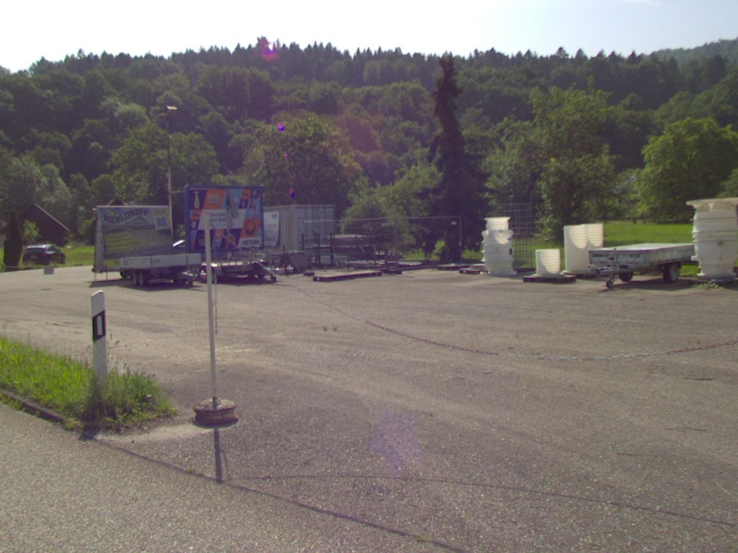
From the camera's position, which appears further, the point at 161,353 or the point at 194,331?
the point at 194,331

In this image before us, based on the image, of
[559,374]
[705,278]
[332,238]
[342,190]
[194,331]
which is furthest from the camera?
[342,190]

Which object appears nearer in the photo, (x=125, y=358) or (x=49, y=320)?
(x=125, y=358)

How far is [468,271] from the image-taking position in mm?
23638

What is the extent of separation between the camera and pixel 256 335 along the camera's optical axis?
11.5 metres

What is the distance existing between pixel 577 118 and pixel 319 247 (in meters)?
17.1

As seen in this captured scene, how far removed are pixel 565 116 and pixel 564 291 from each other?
28402 millimetres

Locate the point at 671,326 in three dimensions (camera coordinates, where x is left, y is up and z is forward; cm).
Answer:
(-467, -76, 1116)

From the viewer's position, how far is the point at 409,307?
15.0 m

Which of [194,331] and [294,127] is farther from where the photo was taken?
[294,127]

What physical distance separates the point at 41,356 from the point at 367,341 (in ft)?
15.6

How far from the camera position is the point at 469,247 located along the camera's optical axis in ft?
87.7

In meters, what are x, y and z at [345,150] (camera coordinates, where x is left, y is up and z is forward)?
(2.86, 14.27, 78.90)

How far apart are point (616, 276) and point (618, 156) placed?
19.7m

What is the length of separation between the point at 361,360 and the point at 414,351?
910 millimetres

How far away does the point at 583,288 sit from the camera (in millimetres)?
18094

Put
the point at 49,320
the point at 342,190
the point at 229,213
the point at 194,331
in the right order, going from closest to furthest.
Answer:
1. the point at 194,331
2. the point at 49,320
3. the point at 229,213
4. the point at 342,190

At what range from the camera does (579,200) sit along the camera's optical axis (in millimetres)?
36922

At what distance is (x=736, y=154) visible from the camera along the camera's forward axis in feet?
272

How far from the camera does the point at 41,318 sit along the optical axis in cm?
1572

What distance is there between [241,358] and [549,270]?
1238 centimetres

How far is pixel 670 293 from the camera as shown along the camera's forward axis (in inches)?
634

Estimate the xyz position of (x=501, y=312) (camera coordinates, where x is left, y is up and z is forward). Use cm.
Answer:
(-255, -68, 1355)
